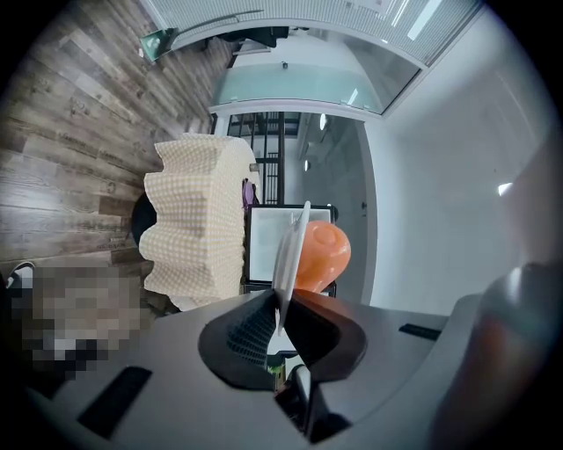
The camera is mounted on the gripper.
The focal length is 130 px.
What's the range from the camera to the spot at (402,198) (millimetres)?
It's about 1392 millimetres away.
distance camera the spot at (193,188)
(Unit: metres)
Looks like 0.325 metres.
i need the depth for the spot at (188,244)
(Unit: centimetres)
It's roughly 31.8 centimetres from the lens.
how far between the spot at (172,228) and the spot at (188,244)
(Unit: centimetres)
About 9.2 centimetres apart.
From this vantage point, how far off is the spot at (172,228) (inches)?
Looks like 13.4 inches.
